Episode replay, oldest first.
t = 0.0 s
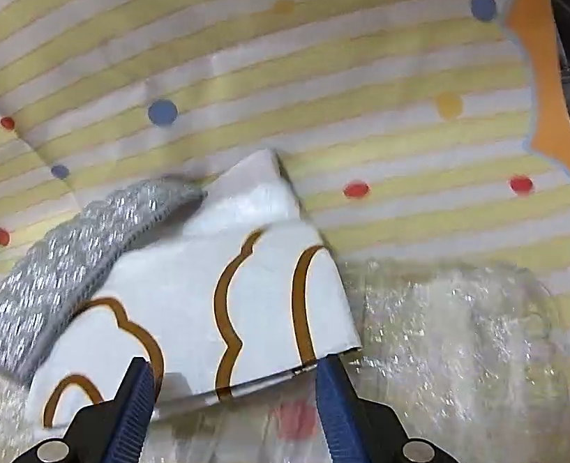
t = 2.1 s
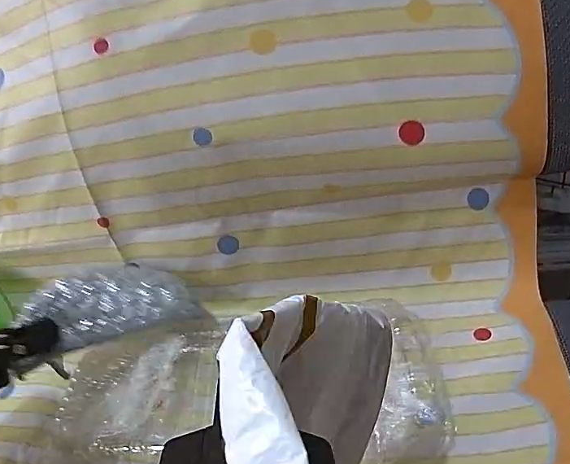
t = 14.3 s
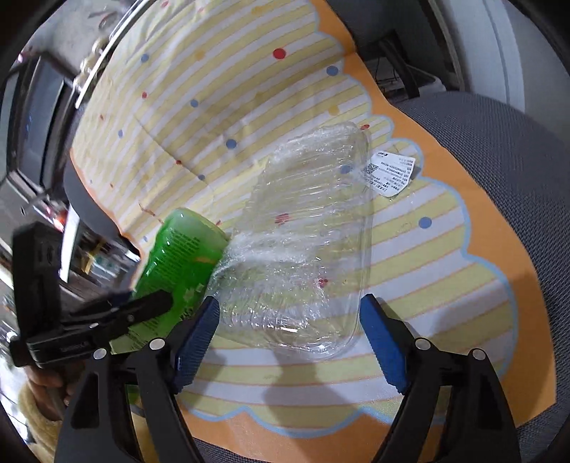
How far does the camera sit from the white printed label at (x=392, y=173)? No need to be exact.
155mm.

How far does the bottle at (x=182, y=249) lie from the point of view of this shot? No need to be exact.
169mm.

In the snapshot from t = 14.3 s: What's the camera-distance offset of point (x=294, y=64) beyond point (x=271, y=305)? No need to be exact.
47mm.

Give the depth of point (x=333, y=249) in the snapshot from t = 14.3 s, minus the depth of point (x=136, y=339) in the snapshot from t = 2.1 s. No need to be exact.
-165mm.

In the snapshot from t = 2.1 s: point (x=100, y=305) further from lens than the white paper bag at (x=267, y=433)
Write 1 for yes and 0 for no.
1

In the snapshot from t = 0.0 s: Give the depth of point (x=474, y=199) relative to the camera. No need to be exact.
187mm.

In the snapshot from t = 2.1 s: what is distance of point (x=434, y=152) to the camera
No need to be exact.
292mm.

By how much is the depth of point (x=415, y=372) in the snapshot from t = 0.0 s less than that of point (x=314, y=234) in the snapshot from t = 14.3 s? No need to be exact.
29mm.

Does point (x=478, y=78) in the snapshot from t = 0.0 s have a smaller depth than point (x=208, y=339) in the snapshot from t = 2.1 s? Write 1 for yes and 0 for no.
1

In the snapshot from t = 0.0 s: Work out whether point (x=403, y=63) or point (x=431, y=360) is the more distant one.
Point (x=403, y=63).

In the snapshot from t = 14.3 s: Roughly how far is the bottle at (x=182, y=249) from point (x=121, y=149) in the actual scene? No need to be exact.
287mm.

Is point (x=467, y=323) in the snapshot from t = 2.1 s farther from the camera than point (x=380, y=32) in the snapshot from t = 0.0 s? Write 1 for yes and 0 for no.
1

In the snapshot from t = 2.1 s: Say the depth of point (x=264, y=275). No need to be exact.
355mm.

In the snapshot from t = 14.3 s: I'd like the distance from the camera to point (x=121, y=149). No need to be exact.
277mm.

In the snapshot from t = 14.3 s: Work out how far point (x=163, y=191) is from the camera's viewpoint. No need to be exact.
339mm.

